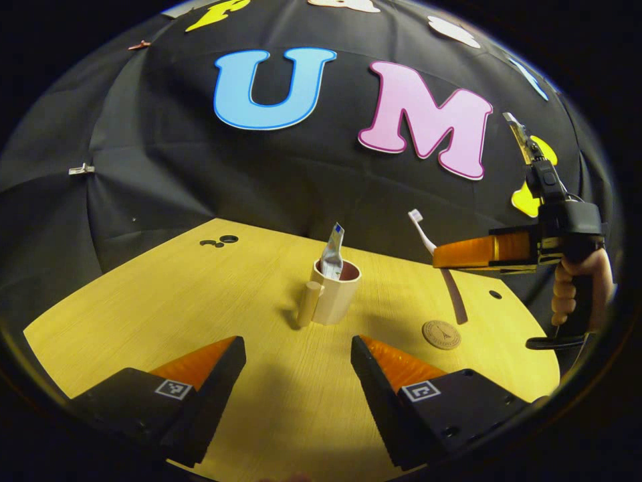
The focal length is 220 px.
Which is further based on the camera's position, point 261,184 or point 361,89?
point 261,184

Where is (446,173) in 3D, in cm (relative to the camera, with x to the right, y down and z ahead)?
(32.3, -19.5, 45.3)

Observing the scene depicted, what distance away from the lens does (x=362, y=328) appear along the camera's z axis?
0.318 meters

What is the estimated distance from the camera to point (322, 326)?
312 millimetres

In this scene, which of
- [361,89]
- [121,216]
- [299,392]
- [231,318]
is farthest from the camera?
[121,216]

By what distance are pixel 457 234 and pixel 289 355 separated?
567 millimetres

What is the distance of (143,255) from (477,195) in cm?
86.0

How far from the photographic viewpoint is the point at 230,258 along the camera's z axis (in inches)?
17.53

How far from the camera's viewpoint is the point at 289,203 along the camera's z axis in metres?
0.584

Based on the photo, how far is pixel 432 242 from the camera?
0.569 meters

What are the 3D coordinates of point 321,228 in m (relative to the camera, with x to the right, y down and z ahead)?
(0.001, -0.040, 0.612)

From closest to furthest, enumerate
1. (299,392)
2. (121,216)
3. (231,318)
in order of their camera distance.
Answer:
(299,392), (231,318), (121,216)

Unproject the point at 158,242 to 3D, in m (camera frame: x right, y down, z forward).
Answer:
(-0.560, 0.001, 0.585)

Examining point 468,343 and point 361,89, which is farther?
point 361,89

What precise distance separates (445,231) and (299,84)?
0.583 meters

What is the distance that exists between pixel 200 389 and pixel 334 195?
537 mm

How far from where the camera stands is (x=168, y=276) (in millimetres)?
331

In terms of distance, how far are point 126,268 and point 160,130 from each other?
1.620 feet

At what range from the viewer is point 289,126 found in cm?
45.3

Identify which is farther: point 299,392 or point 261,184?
point 261,184

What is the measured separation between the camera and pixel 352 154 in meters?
0.475

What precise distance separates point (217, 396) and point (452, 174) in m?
0.614

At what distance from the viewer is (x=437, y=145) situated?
42.1 centimetres
